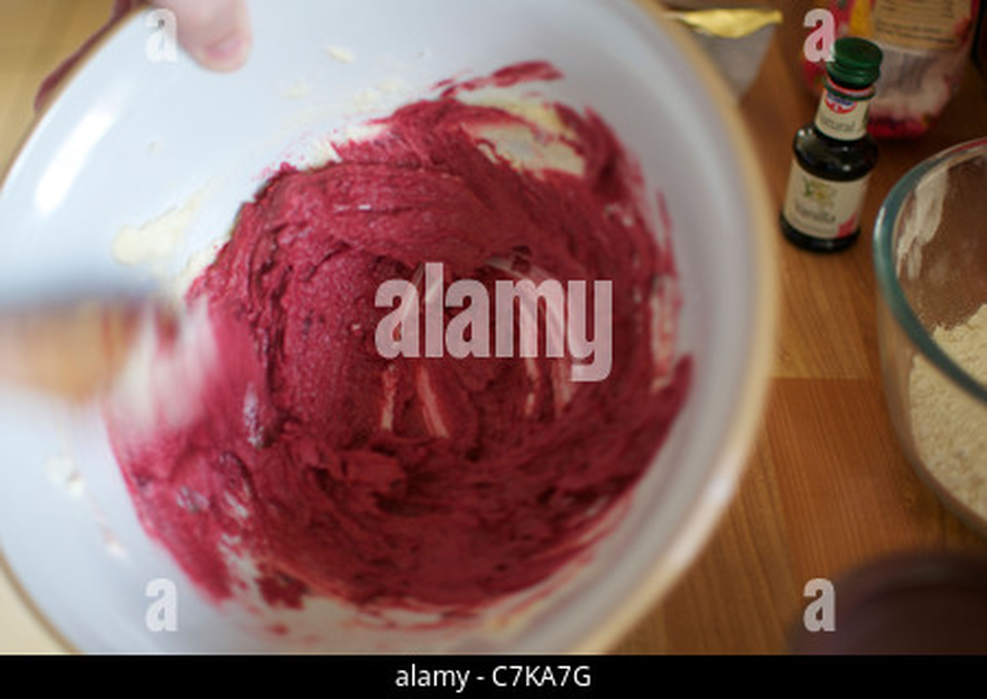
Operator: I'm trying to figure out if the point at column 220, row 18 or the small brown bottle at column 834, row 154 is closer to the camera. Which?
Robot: The point at column 220, row 18.
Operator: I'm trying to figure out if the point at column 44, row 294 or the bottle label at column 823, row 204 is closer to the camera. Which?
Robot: The point at column 44, row 294.
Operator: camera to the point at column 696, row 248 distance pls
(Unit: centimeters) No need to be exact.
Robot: 46 cm.
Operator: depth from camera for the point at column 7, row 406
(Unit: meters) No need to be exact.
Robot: 0.48 m.
